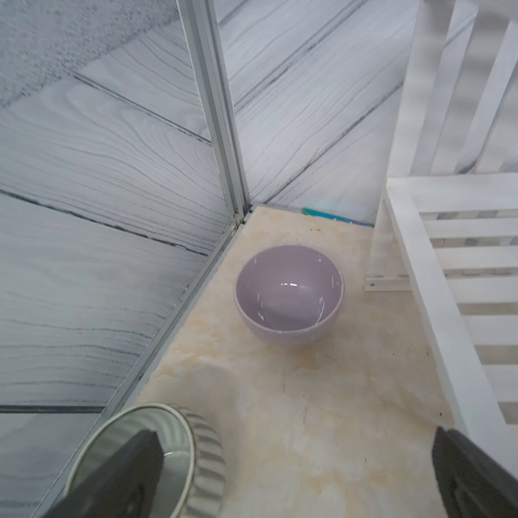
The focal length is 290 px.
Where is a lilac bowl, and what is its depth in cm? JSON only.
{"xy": [289, 290], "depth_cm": 34.7}
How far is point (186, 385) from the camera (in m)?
0.300
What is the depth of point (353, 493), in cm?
23.7
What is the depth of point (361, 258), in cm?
39.8
